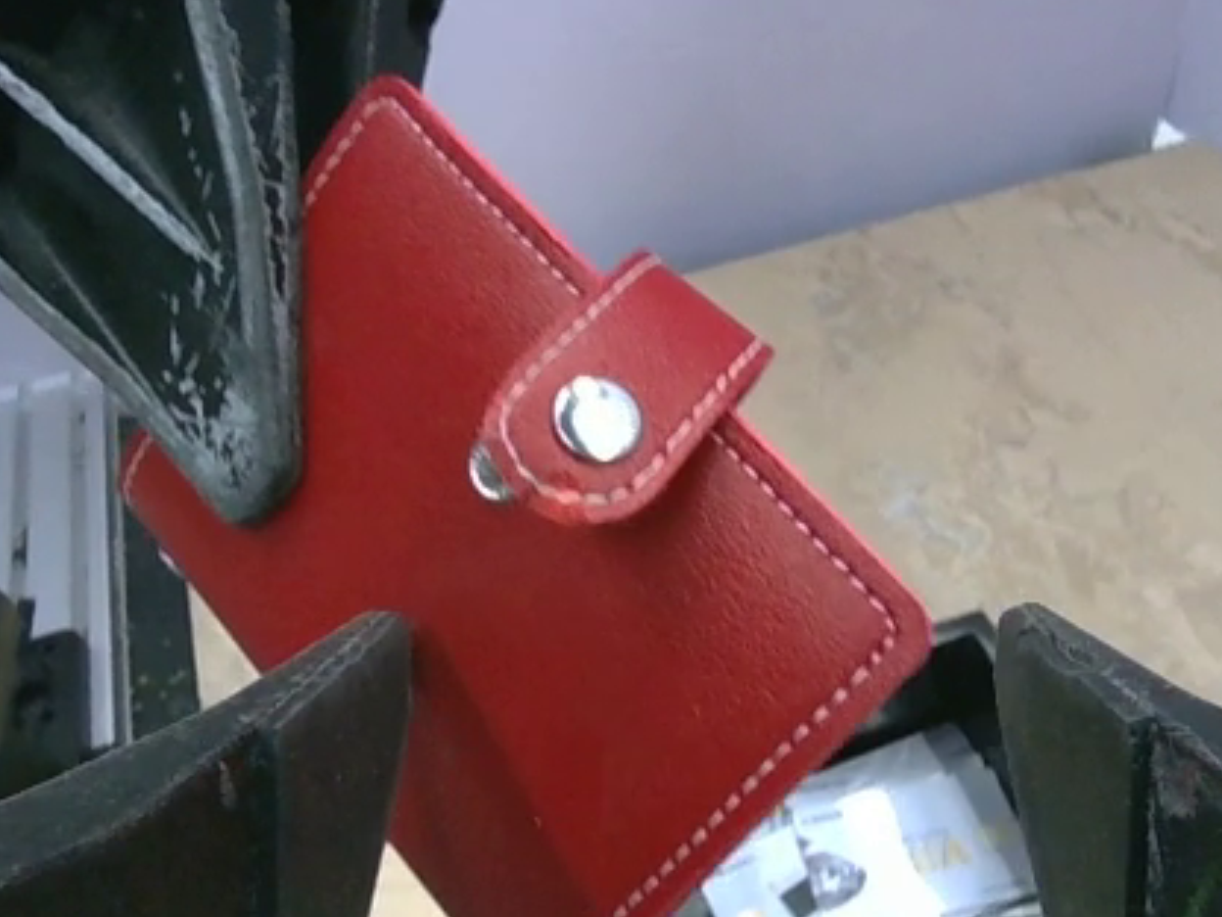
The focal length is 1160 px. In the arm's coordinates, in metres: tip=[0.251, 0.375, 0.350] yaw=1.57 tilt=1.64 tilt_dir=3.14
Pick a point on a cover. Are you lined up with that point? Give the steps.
Cover: at (574, 665)
Spot straight below the gripper: (700, 625)
Offset right in the image ≈ -0.015 m
Offset up in the image ≈ -0.010 m
Image right, in the arm's axes = (cos(yaw), sin(yaw)) = (cos(1.57), sin(1.57)) = (0.001, 1.000)
Image up, in the arm's axes = (-sin(yaw), cos(yaw)) = (-1.000, 0.001)
Move = offset right × image right + offset up × image up = -0.015 × (0.001, 1.000) + (-0.010) × (-1.000, 0.001) = (0.010, -0.015) m
Target = tip + move = (0.251, 0.375) + (0.010, -0.015) = (0.261, 0.360) m
Length of the move = √(0.010² + (-0.015)²) = 0.018 m
Lined up (within 0.02 m)? 0.018 < 0.02, so yes
